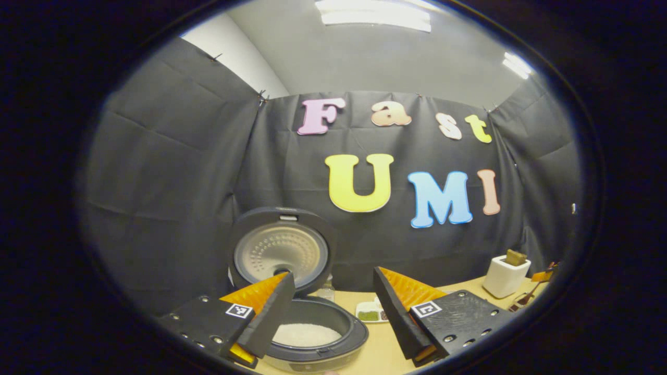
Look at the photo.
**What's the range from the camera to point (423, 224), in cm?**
Looks like 76.0 centimetres.

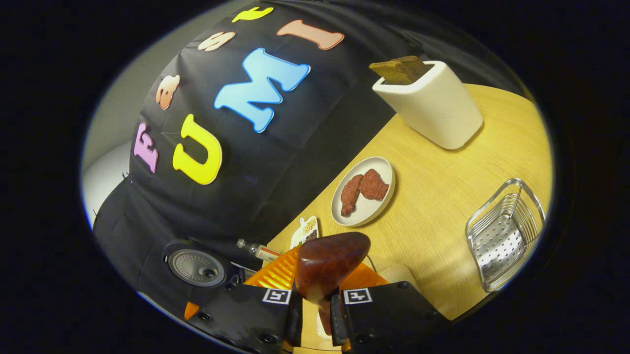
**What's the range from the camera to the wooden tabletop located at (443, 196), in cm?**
Looks like 20.5 centimetres.

